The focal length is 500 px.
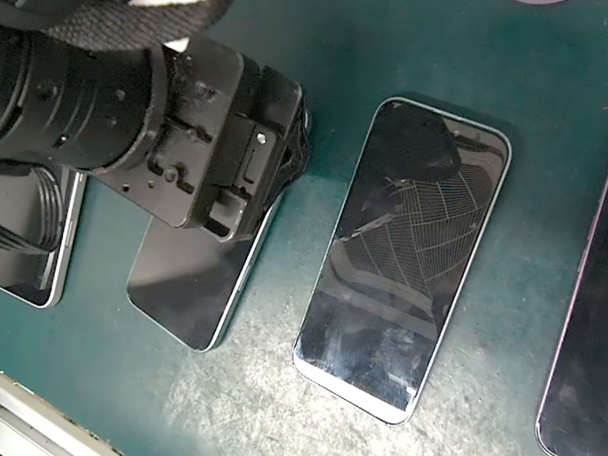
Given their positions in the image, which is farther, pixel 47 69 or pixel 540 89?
pixel 540 89

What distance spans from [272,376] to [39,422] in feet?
0.587

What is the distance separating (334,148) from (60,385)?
235 millimetres

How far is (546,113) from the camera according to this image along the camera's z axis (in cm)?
23.1

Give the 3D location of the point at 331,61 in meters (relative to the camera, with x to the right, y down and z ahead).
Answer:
(0.017, -0.086, 0.275)

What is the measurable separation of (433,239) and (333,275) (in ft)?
0.183

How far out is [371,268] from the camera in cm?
25.9

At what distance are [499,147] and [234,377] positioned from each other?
18.6 cm

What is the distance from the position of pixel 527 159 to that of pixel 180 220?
0.161 m

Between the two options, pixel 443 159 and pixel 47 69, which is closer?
pixel 47 69

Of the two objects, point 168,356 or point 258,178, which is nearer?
point 258,178

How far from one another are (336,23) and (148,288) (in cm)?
18.1

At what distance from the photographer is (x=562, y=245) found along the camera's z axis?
226 mm

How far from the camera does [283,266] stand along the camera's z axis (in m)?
0.283

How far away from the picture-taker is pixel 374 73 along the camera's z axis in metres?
0.266

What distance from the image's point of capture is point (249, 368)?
289 millimetres

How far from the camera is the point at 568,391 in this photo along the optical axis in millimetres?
218

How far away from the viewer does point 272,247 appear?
0.938ft

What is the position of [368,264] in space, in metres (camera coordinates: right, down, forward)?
(0.036, 0.018, 0.260)

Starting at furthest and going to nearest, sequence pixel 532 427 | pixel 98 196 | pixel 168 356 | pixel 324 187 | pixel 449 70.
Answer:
pixel 98 196 > pixel 168 356 > pixel 324 187 > pixel 449 70 > pixel 532 427

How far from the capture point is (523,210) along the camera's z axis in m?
0.234

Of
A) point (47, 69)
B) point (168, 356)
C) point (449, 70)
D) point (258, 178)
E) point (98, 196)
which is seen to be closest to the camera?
point (47, 69)

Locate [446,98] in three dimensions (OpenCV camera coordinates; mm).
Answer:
(74, -62, 250)
